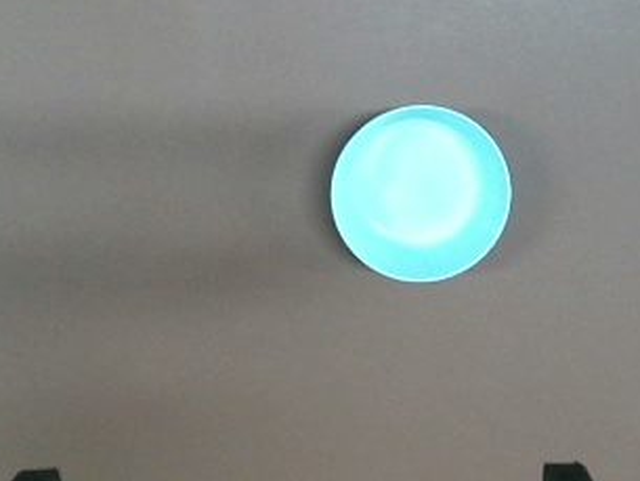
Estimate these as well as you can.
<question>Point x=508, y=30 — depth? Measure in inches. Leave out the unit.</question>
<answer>21.6</answer>
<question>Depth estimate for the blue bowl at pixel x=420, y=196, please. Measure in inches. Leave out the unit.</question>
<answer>22.5</answer>
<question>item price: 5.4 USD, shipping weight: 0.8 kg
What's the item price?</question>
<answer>5.4 USD</answer>
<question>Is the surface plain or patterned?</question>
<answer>Plain</answer>
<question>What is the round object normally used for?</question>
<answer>Holding food</answer>
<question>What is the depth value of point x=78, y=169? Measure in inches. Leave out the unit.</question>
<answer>23.2</answer>
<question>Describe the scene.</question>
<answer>A round, bright turquoise bowl sits on a plain grey-brown surface, right of centre and towards the top. Soft shadows fall around it and stretch to the left. Two dark gripper tips show at the bottom edge.</answer>
